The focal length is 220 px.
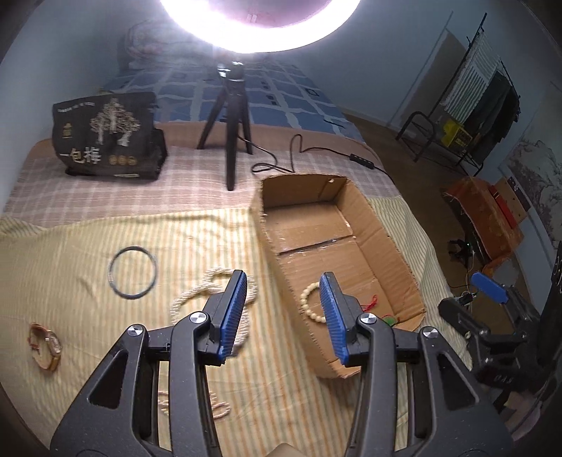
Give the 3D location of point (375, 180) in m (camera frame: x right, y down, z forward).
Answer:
(0.232, -0.102, 0.493)

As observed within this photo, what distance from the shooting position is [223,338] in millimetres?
69

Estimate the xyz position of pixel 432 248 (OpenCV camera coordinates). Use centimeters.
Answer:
(34.1, 5.8, 39.9)

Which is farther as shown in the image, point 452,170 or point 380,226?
point 452,170

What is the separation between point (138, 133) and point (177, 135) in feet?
0.52

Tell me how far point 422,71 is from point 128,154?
2.28 m

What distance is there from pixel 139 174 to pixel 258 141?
0.857 feet

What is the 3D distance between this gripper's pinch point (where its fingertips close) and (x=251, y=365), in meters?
0.15

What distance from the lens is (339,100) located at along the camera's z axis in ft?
5.25

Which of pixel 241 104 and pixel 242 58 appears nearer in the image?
pixel 242 58

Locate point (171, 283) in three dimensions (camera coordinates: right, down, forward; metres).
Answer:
(-0.134, 0.075, 0.232)

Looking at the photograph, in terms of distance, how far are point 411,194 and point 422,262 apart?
3.429 ft

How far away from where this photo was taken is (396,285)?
282mm

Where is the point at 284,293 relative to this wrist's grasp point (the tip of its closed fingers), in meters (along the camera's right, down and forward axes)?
(0.004, 0.046, 0.108)

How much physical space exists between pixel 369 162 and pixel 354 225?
10.14 inches

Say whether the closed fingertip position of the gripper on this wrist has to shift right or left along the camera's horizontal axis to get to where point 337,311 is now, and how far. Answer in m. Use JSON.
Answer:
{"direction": "right", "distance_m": 0.024}

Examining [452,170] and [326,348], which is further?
[452,170]

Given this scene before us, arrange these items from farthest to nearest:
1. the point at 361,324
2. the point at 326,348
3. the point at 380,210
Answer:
the point at 380,210 → the point at 326,348 → the point at 361,324

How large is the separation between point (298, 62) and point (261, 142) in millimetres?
1290

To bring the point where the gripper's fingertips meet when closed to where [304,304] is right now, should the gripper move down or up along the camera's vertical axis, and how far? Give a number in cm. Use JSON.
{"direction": "down", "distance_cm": 6.8}

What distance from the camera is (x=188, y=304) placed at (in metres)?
0.22

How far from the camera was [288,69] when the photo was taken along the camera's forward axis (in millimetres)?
1071

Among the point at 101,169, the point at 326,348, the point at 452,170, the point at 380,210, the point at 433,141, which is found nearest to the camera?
the point at 326,348

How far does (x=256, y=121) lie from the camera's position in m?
0.53

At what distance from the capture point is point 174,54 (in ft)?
2.19

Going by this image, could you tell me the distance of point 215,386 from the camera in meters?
0.18

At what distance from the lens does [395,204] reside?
1.462ft
